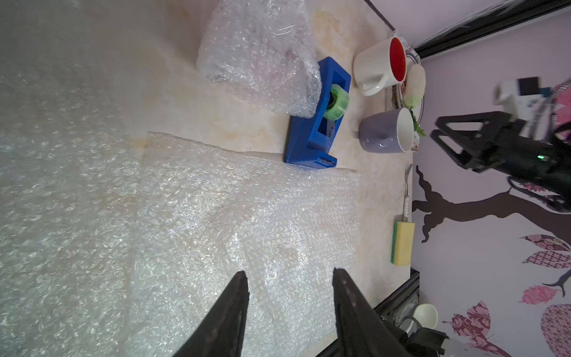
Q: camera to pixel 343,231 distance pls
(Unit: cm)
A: Roughly 41.5 cm
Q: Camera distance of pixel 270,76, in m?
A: Roughly 0.195 m
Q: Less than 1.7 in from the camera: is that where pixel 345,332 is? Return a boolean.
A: False
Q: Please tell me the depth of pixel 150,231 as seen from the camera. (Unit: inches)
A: Roughly 8.0 in
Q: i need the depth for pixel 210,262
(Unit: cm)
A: Roughly 24.4 cm
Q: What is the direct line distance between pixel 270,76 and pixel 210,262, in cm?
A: Roughly 21.2 cm
